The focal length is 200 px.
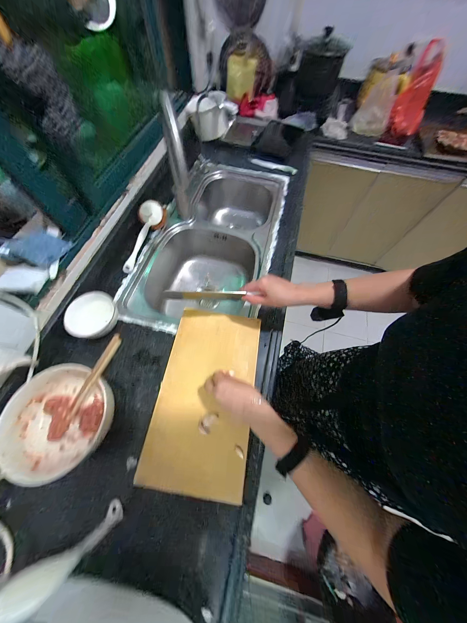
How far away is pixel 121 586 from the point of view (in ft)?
0.987

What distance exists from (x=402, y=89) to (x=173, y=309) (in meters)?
1.353

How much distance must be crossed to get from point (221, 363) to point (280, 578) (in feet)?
3.440

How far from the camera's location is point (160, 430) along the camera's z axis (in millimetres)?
399

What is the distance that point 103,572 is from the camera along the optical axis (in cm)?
30.6

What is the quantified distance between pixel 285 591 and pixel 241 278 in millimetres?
1236

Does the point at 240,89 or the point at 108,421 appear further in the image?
the point at 240,89

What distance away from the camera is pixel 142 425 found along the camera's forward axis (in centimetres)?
43.1

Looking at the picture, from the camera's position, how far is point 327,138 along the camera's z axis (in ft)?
2.944

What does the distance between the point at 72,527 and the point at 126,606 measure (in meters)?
0.149

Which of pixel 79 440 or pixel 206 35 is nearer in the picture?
pixel 79 440

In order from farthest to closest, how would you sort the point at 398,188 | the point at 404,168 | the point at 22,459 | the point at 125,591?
the point at 398,188, the point at 404,168, the point at 22,459, the point at 125,591

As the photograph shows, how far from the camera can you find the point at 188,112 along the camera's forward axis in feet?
2.690

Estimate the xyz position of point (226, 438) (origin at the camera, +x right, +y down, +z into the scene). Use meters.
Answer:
(-0.015, 0.266, 0.416)

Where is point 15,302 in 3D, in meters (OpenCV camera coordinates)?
(-0.449, -0.019, 0.410)

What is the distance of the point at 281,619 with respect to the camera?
682 mm

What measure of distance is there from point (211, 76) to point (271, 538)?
2.266 metres

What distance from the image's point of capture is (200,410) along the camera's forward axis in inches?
16.96

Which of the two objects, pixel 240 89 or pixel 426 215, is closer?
pixel 240 89

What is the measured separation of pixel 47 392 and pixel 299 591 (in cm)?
120.8

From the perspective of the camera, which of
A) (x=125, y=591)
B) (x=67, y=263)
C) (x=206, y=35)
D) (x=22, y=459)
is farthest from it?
(x=206, y=35)

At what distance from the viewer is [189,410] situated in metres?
0.425

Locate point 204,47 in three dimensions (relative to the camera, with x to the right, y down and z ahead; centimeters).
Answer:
(-12.1, -110.6, 83.2)
